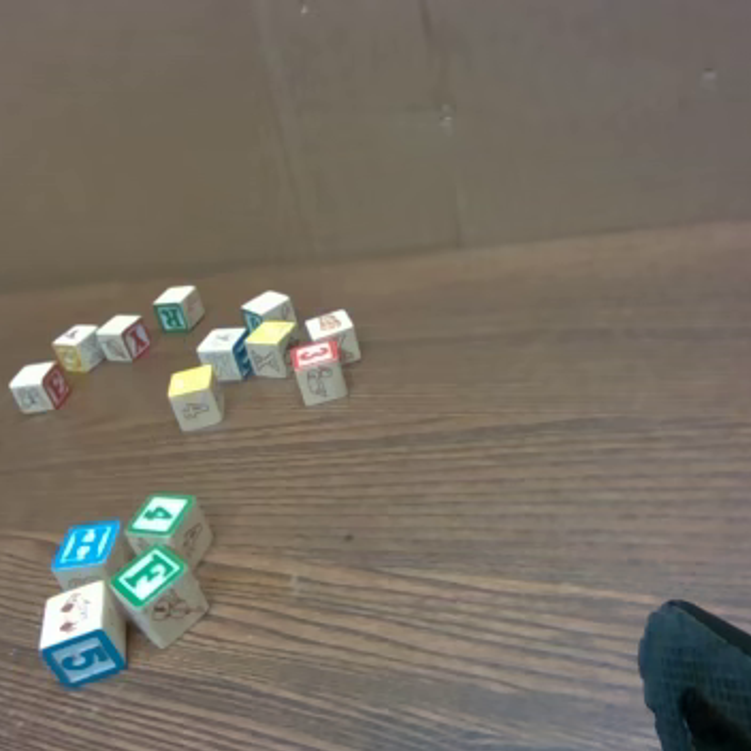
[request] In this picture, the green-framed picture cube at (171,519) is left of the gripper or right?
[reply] left
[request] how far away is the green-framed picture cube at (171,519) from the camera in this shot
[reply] approximately 35.5 cm
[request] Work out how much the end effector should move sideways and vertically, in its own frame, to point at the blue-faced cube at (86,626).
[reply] 10.3 cm to the left, 15.6 cm down
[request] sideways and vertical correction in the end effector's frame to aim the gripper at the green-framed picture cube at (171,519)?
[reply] 7.4 cm to the left, 14.1 cm down
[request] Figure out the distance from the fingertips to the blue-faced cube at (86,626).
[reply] approximately 24.8 cm
